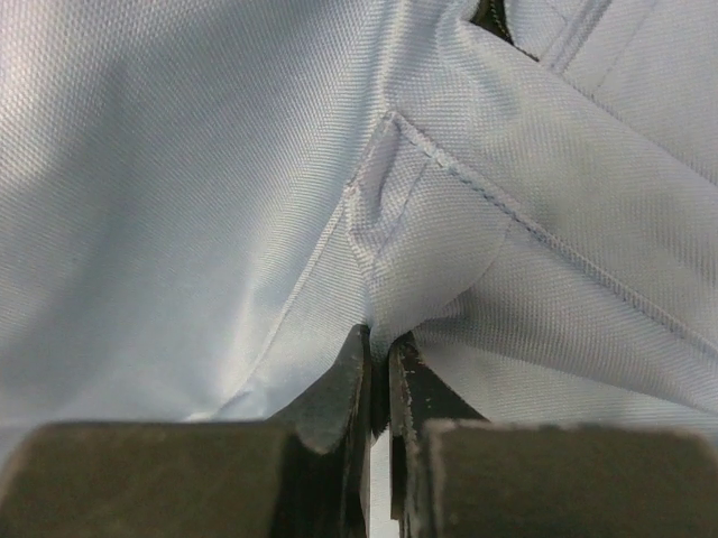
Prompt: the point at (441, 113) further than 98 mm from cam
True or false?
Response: true

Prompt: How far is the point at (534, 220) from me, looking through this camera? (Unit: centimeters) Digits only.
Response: 12.8

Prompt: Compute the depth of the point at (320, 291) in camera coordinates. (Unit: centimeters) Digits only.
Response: 14.2

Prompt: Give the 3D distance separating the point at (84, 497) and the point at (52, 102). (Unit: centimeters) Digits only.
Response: 12.9

